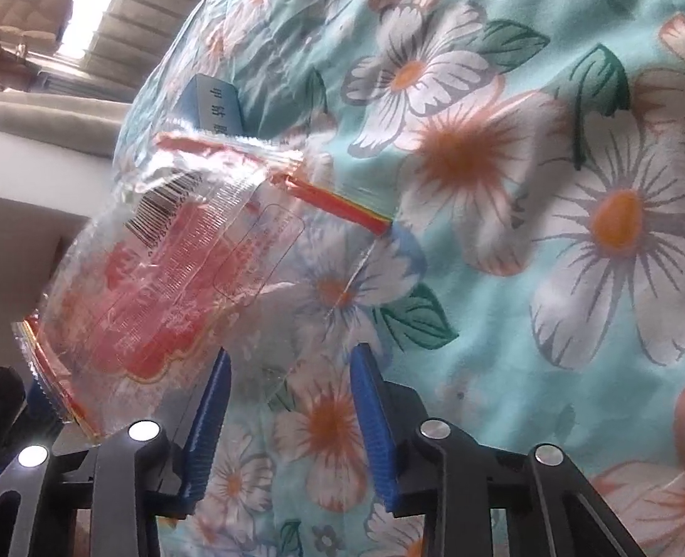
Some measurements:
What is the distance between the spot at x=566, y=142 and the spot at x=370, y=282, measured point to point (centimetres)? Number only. 8.5
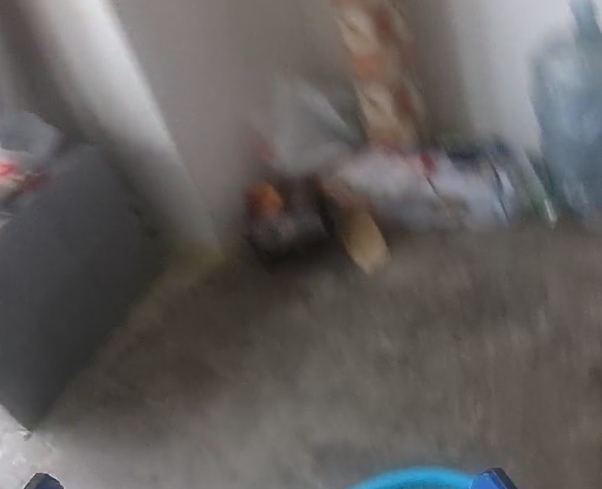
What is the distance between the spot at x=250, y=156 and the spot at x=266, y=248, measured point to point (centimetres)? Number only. 30.1
